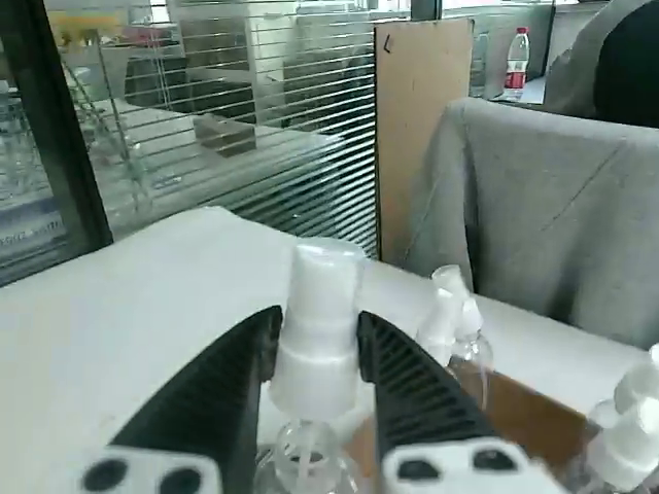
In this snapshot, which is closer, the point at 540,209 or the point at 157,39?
the point at 540,209

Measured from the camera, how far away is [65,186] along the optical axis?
61.1 centimetres

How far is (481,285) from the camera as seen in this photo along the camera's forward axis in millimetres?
499

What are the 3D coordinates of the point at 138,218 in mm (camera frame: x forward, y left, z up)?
(763, 328, 47)

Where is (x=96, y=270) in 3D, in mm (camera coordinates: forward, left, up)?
(593, 308, -29)

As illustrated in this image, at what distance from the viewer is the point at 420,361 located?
0.106m

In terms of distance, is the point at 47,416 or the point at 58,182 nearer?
the point at 47,416

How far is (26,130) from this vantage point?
22.24 inches

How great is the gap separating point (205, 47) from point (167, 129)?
0.485ft

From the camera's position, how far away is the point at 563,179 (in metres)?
0.381

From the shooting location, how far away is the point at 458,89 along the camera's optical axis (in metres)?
1.070

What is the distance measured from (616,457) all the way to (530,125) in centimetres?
26.3

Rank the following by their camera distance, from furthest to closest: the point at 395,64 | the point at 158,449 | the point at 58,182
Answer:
the point at 395,64
the point at 58,182
the point at 158,449

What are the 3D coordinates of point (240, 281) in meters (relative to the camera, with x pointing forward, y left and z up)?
(0.555, 0.118, -0.041)

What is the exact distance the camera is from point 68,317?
0.505 meters

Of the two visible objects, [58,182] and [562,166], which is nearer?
[562,166]

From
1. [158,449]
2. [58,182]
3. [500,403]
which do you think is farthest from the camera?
[58,182]

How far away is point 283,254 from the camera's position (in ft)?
1.984

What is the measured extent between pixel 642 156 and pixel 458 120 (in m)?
0.146

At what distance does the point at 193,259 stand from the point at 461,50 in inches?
30.53

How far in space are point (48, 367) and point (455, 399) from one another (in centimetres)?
46.1

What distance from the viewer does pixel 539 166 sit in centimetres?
38.7

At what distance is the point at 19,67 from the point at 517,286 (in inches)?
24.47
